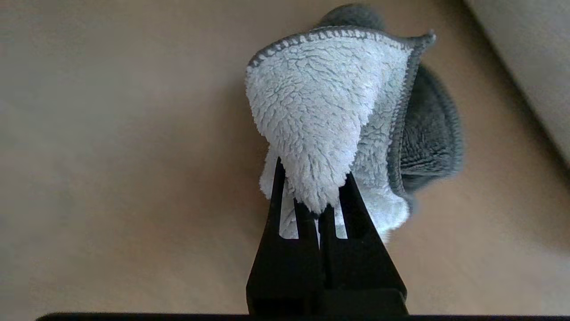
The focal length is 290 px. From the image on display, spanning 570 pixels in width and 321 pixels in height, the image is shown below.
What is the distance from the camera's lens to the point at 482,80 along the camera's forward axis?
253 millimetres

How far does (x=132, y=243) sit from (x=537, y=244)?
34.2 centimetres

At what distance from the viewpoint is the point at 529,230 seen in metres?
0.268

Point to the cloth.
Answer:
(320, 103)

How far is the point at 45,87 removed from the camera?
0.152 meters

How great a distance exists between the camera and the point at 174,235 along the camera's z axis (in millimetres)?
162

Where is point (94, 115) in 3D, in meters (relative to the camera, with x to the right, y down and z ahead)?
(-0.101, -0.026, 0.152)

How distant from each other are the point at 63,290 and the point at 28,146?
76mm

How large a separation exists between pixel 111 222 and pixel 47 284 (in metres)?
0.040

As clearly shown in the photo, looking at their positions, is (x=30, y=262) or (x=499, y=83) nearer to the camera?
(x=30, y=262)

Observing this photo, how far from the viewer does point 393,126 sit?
0.460 ft

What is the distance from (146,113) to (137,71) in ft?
0.078

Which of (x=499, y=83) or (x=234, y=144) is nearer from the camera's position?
(x=234, y=144)

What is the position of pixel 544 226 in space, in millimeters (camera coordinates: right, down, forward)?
(248, 59, 274)

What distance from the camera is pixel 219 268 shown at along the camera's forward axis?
0.167 m

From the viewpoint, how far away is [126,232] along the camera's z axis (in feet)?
0.510

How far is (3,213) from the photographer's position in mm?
140
